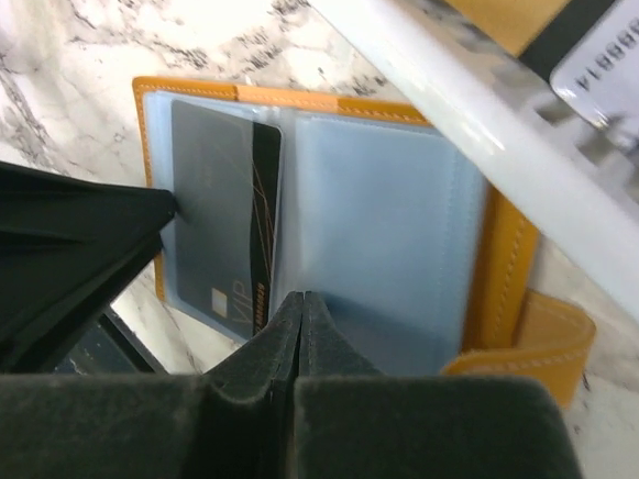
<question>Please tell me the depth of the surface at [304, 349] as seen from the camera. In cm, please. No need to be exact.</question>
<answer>Maybe 9 cm.</answer>
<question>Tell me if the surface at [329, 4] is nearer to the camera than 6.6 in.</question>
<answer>Yes.</answer>
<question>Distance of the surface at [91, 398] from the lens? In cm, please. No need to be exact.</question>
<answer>Roughly 3 cm from the viewpoint.</answer>
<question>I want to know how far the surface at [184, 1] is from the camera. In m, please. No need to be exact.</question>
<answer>Approximately 0.15 m.</answer>
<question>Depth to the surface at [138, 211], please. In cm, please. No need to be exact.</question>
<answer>Its depth is about 16 cm.</answer>
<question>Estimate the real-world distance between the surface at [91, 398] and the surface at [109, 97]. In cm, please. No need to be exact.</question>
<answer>Roughly 20 cm.</answer>
